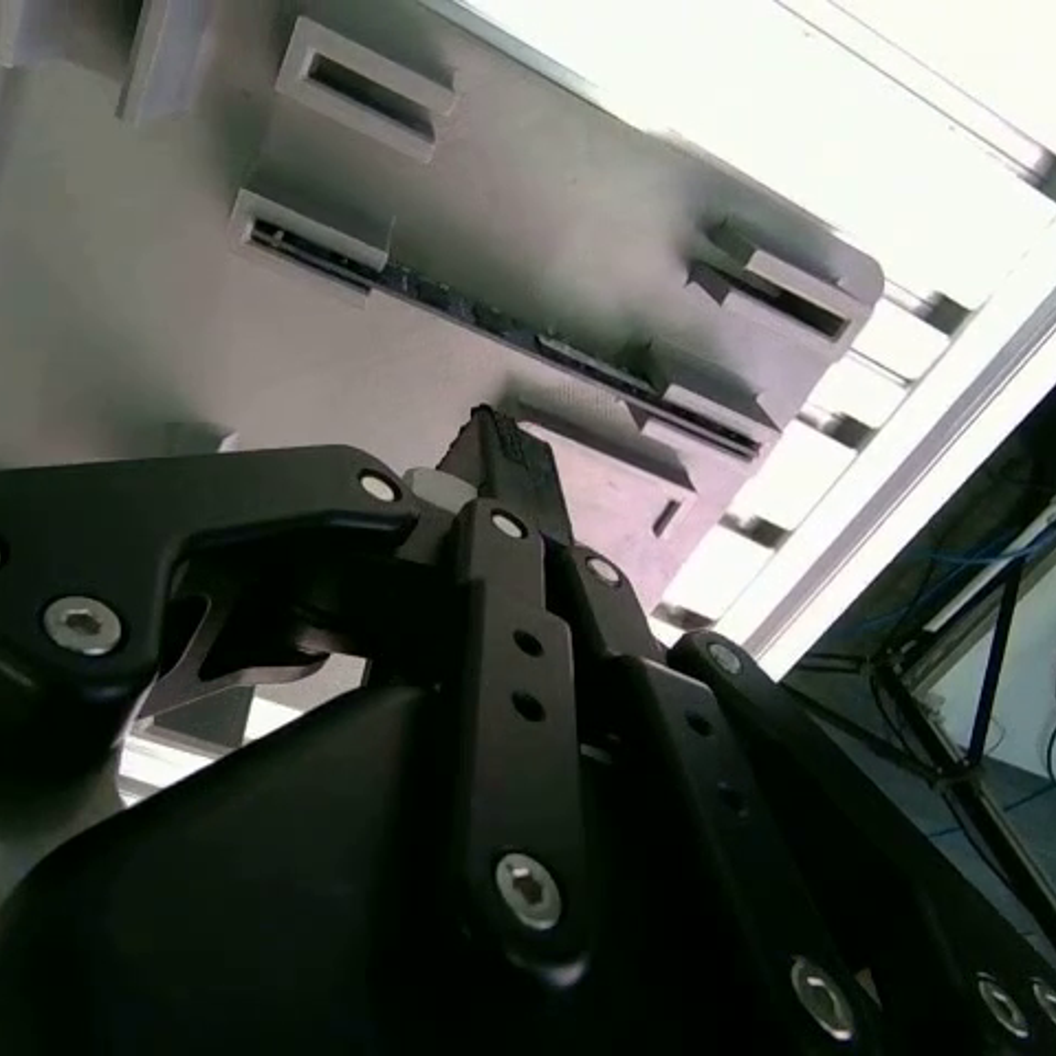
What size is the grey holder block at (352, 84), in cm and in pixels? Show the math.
Physical size ≈ 3.6 cm
Edge pixels: (286, 51), (433, 125)
Apparent size = √((433 - 286)² + (125 - 51)²) = 165 px
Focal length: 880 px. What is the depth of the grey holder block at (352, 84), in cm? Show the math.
Distance = focal length · physical size / apparent size = 880 · 3.6 / 165 = 19.2 cm
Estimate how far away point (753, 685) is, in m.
0.120
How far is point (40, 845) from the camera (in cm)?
7.0
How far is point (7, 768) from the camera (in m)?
0.074
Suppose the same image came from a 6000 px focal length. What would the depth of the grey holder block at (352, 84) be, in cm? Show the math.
Distance = focal length · physical size / apparent size = 6000 · 3.6 / 165 = 130.9 cm
